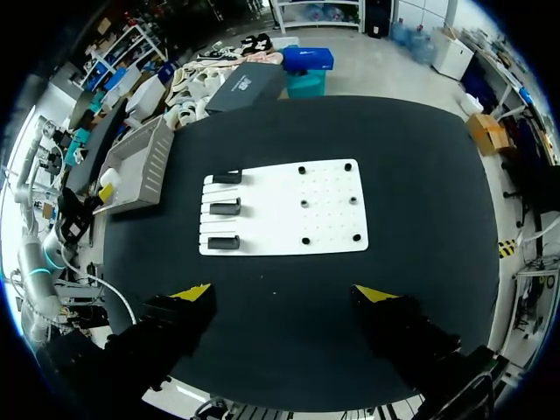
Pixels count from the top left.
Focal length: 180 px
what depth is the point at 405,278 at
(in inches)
About 9.9 inches

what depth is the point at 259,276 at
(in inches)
About 11.9 inches

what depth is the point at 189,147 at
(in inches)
About 15.7 inches

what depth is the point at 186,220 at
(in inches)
About 13.9 inches

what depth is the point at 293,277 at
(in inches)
About 11.4 inches

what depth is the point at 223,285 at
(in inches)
About 12.2 inches

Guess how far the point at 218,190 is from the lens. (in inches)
About 13.4 inches

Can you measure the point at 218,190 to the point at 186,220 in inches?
About 3.9 inches

